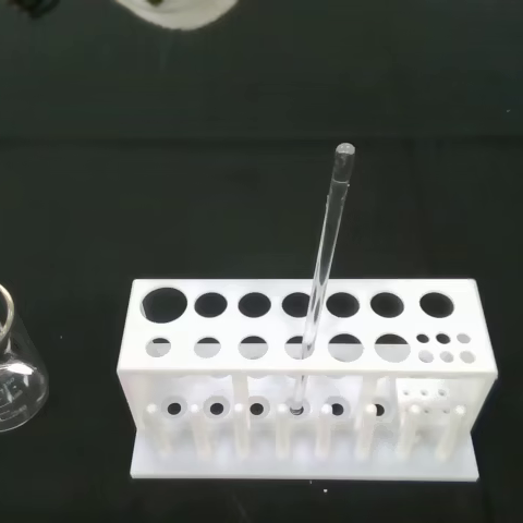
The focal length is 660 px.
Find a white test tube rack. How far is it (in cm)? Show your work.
Location: (428, 340)
Edge pixels: (119, 377), (494, 380)
Span in pixels = √((494 - 119)² + (380 - 377)²) = 375 px
Real span ≈ 22.5 cm
Depth = focal length × real span / span in pixels = 660 × 22.5 / 375 = 39.6 cm
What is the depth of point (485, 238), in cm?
58.4
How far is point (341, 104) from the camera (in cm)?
71.0
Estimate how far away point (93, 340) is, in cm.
52.0
